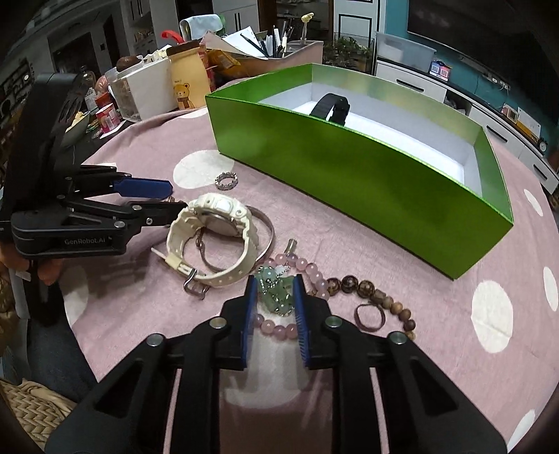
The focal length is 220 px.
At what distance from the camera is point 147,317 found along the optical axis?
12.4cm

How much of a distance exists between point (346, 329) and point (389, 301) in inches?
2.67

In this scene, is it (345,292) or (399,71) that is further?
(399,71)

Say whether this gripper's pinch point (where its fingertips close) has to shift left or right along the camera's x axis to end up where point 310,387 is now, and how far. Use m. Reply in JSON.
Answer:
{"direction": "right", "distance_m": 0.019}

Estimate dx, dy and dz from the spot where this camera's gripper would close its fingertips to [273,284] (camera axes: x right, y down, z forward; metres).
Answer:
(-0.003, 0.000, 0.002)

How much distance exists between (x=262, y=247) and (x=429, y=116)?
0.277 m

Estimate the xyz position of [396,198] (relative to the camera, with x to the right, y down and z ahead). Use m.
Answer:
(0.079, -0.019, 0.126)

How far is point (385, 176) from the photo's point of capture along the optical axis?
0.121 m

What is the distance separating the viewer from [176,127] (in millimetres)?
298

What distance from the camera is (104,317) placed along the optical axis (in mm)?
121

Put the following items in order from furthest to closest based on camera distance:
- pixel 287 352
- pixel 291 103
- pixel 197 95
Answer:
pixel 197 95 → pixel 291 103 → pixel 287 352

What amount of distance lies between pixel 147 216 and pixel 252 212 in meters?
0.083

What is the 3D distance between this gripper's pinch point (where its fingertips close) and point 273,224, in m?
0.056

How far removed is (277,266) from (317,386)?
8.3 cm

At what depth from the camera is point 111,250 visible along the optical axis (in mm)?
96

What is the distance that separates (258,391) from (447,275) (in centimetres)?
16.3

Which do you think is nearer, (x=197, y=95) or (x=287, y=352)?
(x=287, y=352)

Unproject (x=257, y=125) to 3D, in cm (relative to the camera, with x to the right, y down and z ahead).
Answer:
(-1.6, -8.4, 16.4)

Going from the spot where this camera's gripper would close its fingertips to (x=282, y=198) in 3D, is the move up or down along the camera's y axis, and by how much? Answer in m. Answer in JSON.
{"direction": "up", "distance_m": 0.061}

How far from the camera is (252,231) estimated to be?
13.3 centimetres

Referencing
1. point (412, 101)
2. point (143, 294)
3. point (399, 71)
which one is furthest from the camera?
point (399, 71)

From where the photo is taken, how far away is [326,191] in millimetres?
168

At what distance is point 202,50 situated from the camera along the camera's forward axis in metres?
0.321

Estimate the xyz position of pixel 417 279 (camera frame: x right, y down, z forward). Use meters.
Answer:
(0.105, 0.039, 0.132)

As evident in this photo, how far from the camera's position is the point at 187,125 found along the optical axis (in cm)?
29.6

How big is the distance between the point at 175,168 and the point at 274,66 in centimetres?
32.6

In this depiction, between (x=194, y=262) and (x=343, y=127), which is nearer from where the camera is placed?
(x=343, y=127)
